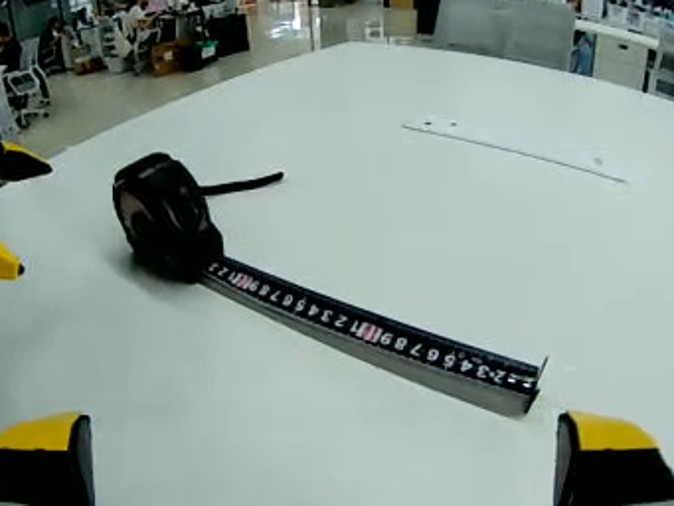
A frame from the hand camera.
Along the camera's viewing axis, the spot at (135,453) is 18.8 cm out.
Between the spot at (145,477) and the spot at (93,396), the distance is 6.8 cm.
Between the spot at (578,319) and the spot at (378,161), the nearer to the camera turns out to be the spot at (578,319).
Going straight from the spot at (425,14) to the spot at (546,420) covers 564.2 cm.
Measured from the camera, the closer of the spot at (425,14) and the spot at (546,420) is the spot at (546,420).
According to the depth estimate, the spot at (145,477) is 17.7 cm from the camera.
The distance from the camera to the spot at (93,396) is 21.5 cm.
